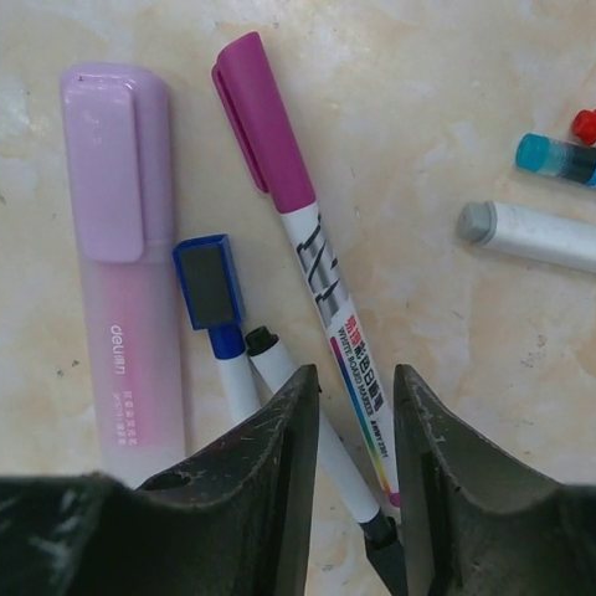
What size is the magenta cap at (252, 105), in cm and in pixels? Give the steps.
Real size ≈ 4.1 cm
Opposite edges: (231, 43), (290, 212)
Apparent size = sqrt((290 - 231)^2 + (212 - 43)^2) = 179 px
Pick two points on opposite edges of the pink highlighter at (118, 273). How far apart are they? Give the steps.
Real size ≈ 2.2 cm
Opposite edges: (81, 276), (174, 271)
Apparent size = sqrt((174 - 81)^2 + (276 - 271)^2) = 93 px
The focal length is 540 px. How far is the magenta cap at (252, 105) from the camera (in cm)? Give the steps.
Distance from the camera = focal length * real size / apparent size = 540 * 4.1 / 179 = 12.4 cm
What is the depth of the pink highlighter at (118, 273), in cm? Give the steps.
Distance from the camera = focal length * real size / apparent size = 540 * 2.2 / 93 = 12.8 cm
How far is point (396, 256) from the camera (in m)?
0.154
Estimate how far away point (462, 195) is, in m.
0.150
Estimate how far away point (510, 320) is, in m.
0.164
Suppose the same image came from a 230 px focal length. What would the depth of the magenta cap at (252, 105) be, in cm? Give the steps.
Distance from the camera = focal length * real size / apparent size = 230 * 4.1 / 179 = 5.3 cm
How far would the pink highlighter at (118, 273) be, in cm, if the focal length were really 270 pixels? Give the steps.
Distance from the camera = focal length * real size / apparent size = 270 * 2.2 / 93 = 6.4 cm
